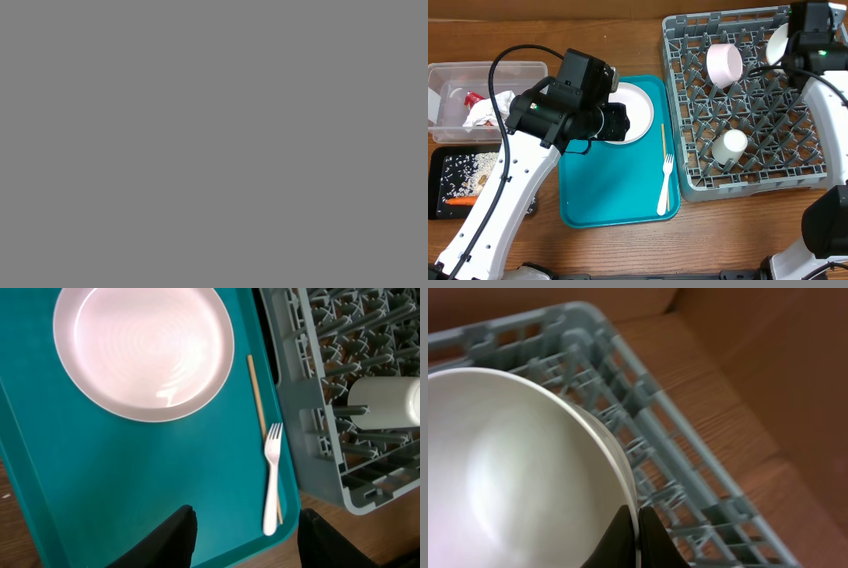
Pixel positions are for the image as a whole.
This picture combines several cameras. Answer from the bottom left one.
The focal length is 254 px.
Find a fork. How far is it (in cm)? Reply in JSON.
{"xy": [272, 467], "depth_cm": 34.2}
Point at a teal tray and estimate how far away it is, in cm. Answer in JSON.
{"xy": [115, 482], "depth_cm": 29.1}
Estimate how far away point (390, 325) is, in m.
0.395
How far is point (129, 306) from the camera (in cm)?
28.2
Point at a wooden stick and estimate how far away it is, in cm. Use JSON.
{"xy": [257, 405], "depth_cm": 34.2}
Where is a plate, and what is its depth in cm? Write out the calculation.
Pixel: (144, 351)
Endpoints: (58, 355), (233, 355)
Apparent size = 233 - 58 = 175 px
True size ≈ 18.4 cm
Depth = focal length × true size / apparent size = 254 × 18.4 / 175 = 26.7 cm
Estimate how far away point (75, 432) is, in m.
0.275
